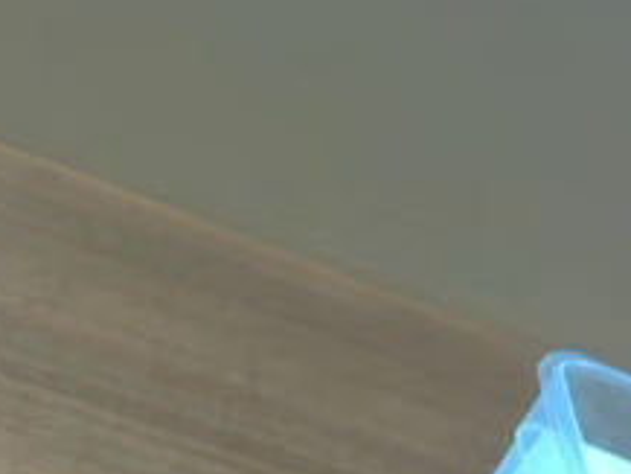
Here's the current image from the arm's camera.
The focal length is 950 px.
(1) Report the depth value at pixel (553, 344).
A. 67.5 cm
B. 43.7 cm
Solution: A. 67.5 cm
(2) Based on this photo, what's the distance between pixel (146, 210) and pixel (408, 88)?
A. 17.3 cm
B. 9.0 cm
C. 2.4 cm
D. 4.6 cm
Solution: A. 17.3 cm
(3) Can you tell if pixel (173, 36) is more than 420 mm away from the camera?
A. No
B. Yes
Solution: B. Yes
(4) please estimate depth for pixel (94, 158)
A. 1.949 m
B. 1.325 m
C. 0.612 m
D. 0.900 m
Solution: C. 0.612 m
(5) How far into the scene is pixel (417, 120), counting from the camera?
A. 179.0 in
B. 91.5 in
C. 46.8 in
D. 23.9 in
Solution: D. 23.9 in
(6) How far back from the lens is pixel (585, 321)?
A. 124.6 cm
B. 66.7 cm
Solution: B. 66.7 cm
